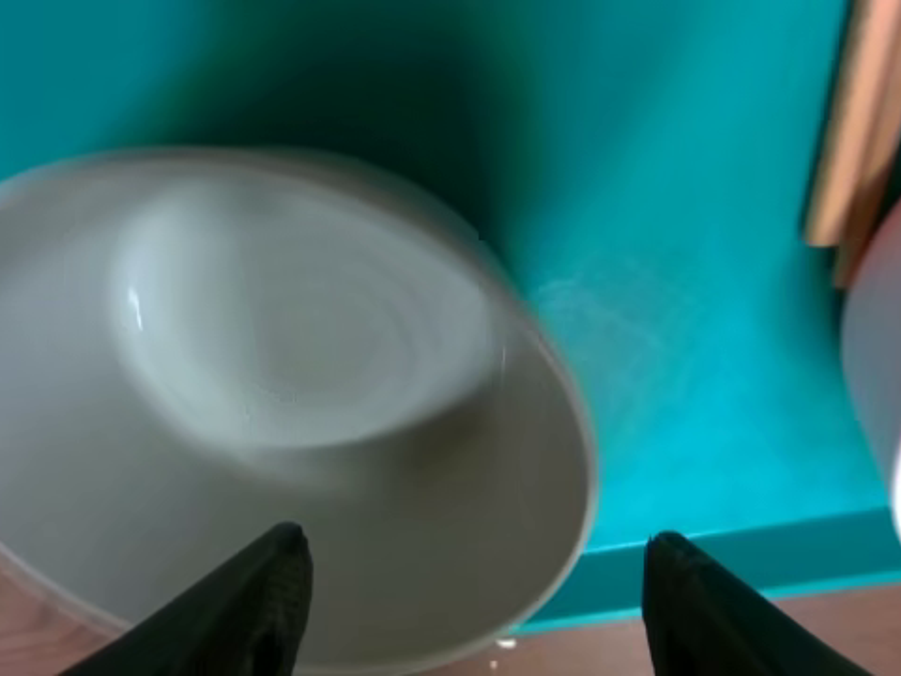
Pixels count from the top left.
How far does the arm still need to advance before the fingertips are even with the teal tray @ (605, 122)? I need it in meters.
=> Approx. 0.057 meters.
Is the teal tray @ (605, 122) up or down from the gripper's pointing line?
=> Shift up.
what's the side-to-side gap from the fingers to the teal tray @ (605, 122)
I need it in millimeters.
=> 26 millimeters to the right, more or less.
